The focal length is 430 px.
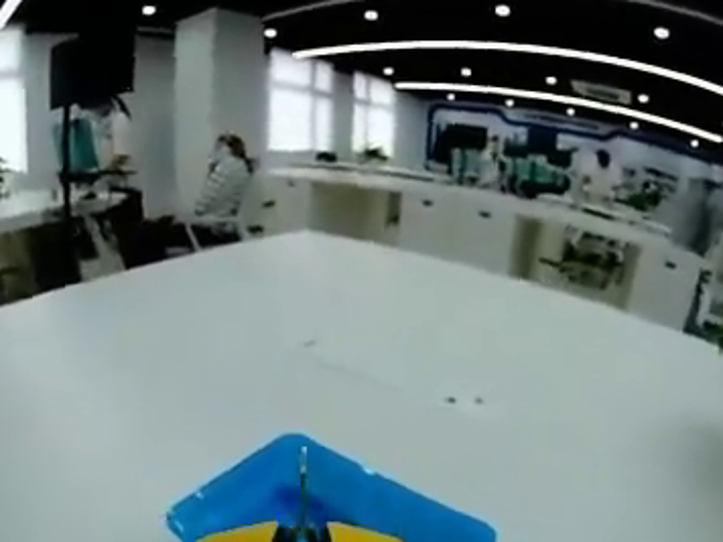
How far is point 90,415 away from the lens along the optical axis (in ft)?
1.12

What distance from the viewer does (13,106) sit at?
116.51 inches

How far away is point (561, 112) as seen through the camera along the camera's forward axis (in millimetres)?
4804

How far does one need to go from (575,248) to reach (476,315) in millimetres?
3571

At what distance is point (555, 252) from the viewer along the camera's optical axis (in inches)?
151.58

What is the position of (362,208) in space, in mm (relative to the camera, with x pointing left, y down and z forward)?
(-16, -553, 3766)

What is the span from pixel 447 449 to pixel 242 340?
30.0 cm

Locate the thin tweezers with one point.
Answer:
(303, 473)

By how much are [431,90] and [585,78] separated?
6.920ft

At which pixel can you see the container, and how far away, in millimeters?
[405,524], 248 millimeters

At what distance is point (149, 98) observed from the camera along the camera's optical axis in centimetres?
401.0

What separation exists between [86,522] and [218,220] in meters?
2.10

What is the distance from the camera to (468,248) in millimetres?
2587

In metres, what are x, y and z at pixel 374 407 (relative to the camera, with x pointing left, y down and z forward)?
(-0.016, 0.140, 0.429)

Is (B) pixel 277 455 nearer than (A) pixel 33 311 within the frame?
Yes

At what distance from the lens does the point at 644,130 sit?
4.21m

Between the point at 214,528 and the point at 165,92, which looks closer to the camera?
the point at 214,528

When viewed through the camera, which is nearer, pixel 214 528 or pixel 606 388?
pixel 214 528

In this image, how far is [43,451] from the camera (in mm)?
279
